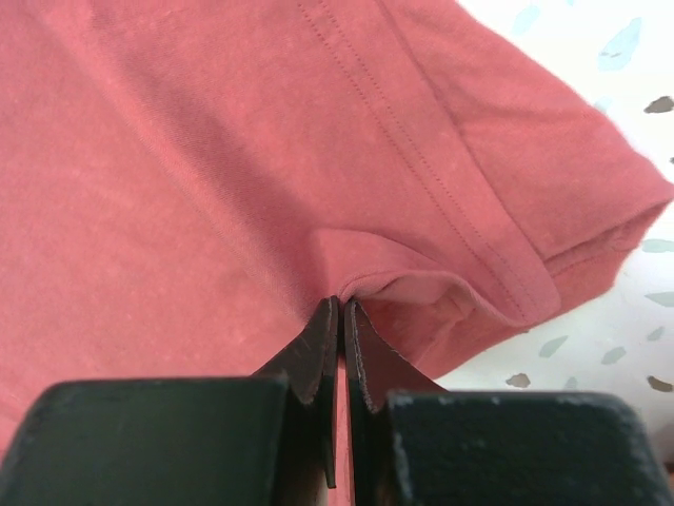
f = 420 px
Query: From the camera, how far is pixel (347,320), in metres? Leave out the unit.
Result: 0.120
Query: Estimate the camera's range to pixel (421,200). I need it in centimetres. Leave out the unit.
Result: 16.6
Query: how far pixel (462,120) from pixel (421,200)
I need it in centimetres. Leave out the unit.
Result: 3.4
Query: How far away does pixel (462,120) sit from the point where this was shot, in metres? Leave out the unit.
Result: 0.156
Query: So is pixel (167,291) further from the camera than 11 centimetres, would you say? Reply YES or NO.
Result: YES
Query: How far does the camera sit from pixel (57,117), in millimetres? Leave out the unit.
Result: 174
